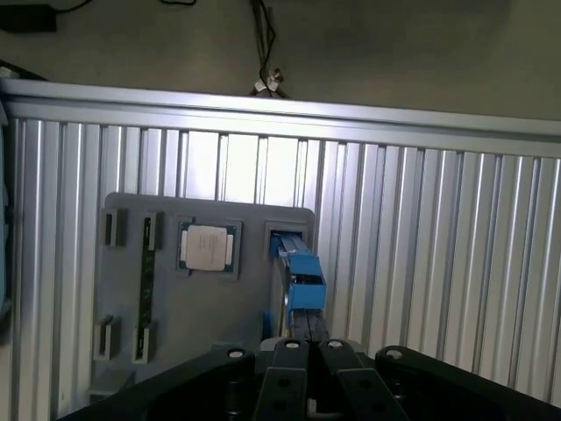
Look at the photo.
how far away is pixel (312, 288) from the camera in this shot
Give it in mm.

roughly 168 millimeters

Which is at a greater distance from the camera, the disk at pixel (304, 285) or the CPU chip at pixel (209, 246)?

the CPU chip

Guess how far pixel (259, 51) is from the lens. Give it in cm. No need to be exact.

roughly 113 centimeters

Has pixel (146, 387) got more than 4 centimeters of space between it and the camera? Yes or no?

yes

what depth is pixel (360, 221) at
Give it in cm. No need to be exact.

roughly 35 centimeters

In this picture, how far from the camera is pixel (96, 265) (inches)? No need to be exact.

roughly 14 inches

